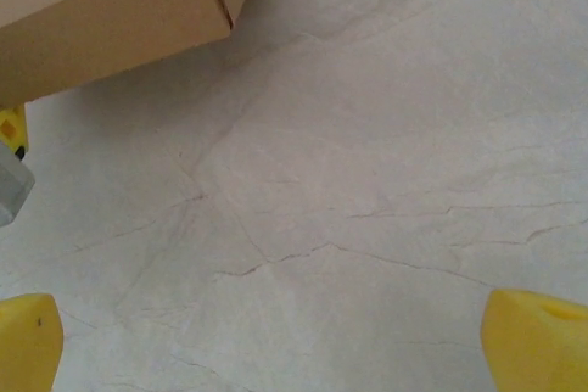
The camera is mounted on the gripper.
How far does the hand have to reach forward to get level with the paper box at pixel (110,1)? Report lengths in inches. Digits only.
5.7
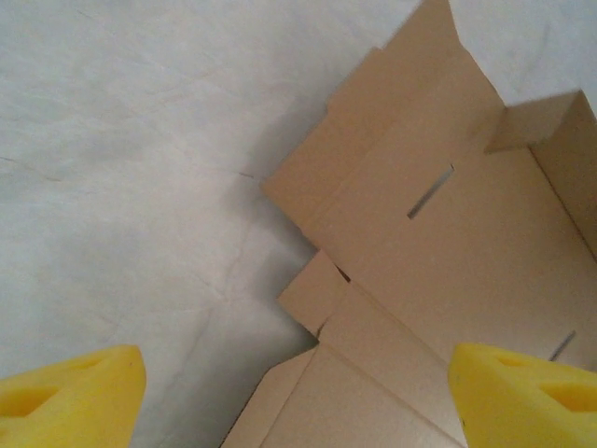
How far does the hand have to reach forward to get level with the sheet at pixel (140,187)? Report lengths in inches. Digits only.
4.0
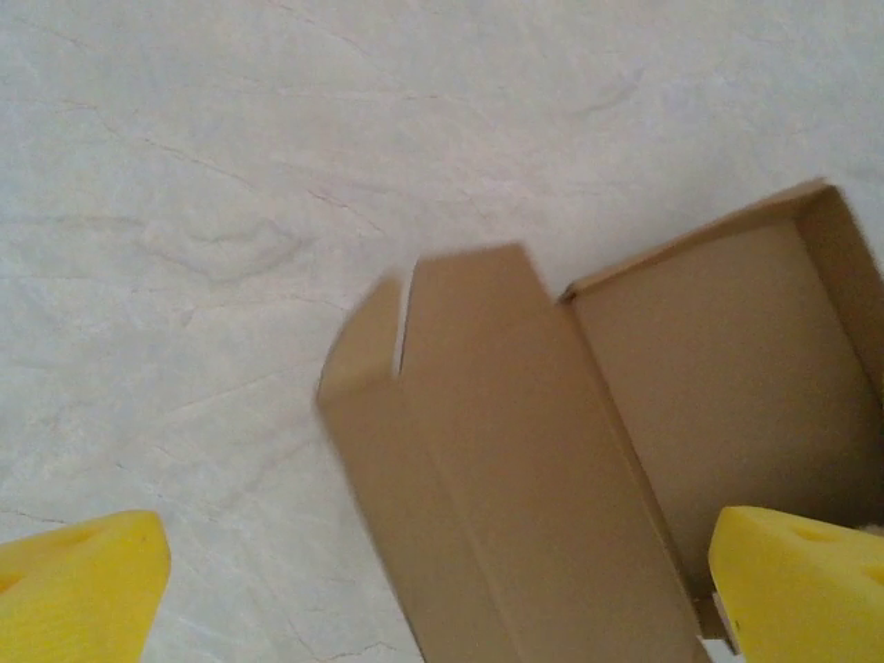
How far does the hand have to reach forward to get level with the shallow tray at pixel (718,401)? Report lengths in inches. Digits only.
8.2
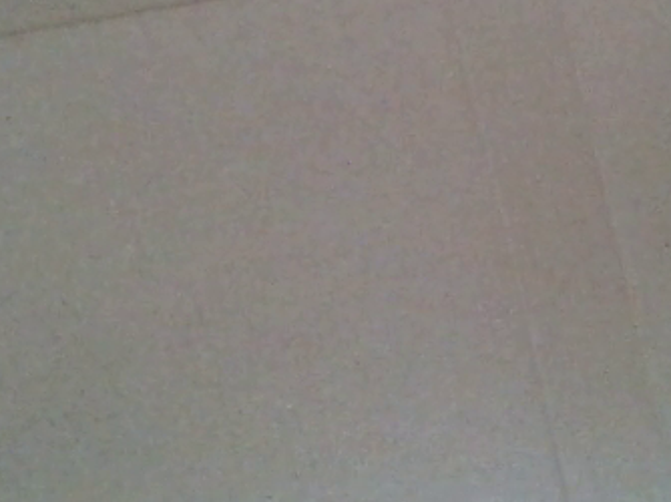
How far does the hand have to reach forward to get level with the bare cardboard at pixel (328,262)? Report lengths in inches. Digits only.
3.5
